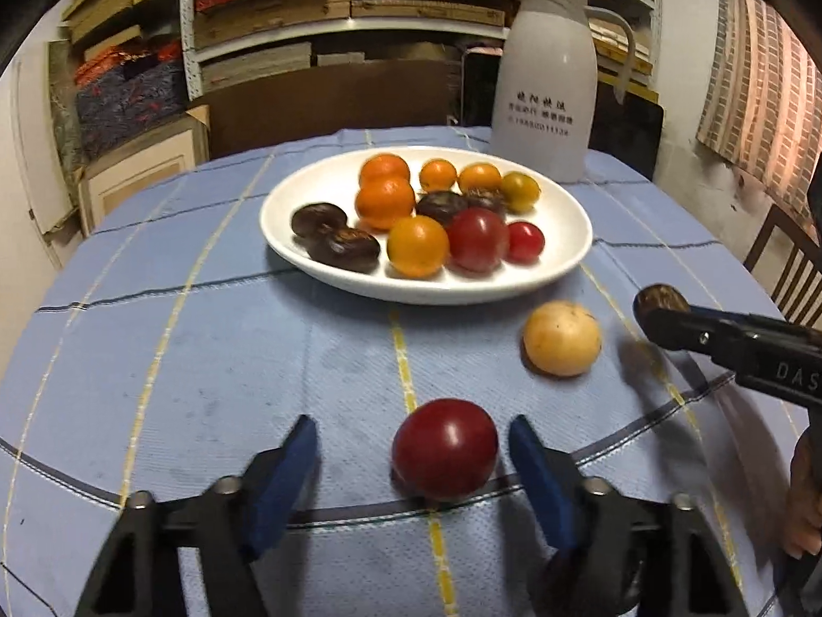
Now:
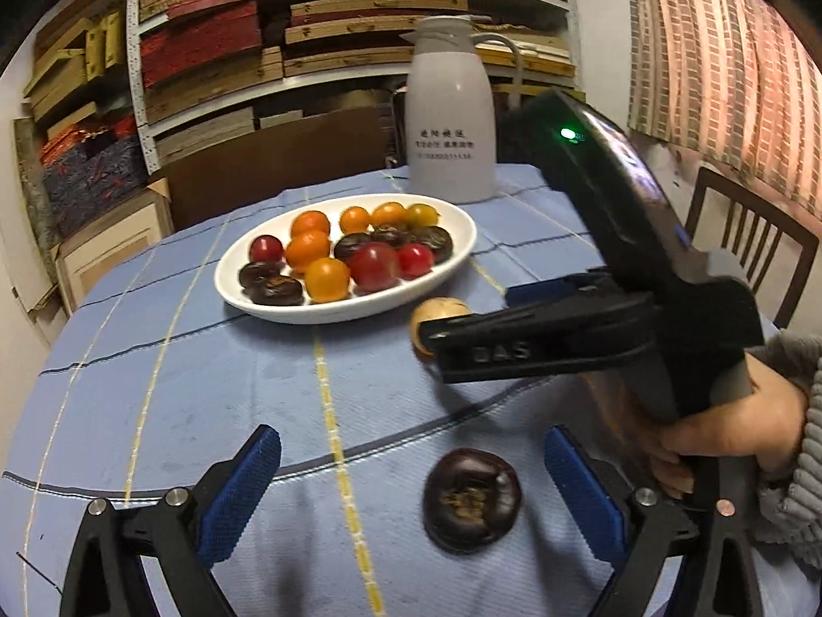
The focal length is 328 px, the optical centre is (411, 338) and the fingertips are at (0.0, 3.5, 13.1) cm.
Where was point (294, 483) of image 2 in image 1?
[366, 532]
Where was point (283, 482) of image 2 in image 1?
[349, 529]
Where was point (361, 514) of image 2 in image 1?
[457, 581]
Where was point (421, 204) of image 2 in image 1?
[520, 173]
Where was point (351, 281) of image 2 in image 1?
[447, 252]
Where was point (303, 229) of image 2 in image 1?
[379, 174]
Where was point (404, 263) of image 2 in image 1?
[512, 242]
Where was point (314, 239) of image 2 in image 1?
[399, 189]
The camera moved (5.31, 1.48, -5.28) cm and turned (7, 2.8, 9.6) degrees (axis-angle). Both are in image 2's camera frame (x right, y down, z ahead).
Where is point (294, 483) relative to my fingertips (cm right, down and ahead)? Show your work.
Match in image 1: (366, 532)
Lens distortion: large, but it mostly cancels out here
Corrected for the turn = (366, 532) rotated by (-7, -2.8, -9.6) degrees = (385, 599)
Disparity in y = 599 - 483 = 116 px
Pixels from centre = 599 - 338 = 261 px
Depth = (focal length * move down - pixels from centre * move ahead) / disparity = (328 * 1.48 - 261 * (-5.28)) / 116 = (485.44 - (-1378.08)) / 116 = 1863.52 / 116 = 16.1 cm
Right of the camera ~ -6.4 cm
Down from the camera ~ 8.1 cm
Offset = (right, down, depth) - fingertips = (-6.4, 8.1, 16.1) - (0.0, 3.5, 13.1) = (-6.4, 4.6, 3.0) cm
Between the fingers? no
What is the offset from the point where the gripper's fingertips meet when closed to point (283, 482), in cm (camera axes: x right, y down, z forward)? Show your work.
Match in image 1: (349, 529)
Lens distortion: large, but it mostly cancels out here
Corrected for the turn = (349, 529) rotated by (-7, -2.8, -9.6) degrees = (366, 599)
Disparity in y = 599 - 482 = 117 px
Pixels from centre = 599 - 338 = 261 px
Depth = (focal length * move down - pixels from centre * move ahead) / disparity = (328 * 1.48 - 261 * (-5.28)) / 117 = (485.44 - (-1378.08)) / 117 = 1863.52 / 117 = 15.9 cm
Right of the camera ~ -7.1 cm
Down from the camera ~ 8.0 cm
Offset = (right, down, depth) - fingertips = (-7.1, 8.0, 15.9) - (0.0, 3.5, 13.1) = (-7.1, 4.5, 2.8) cm
Between the fingers? no
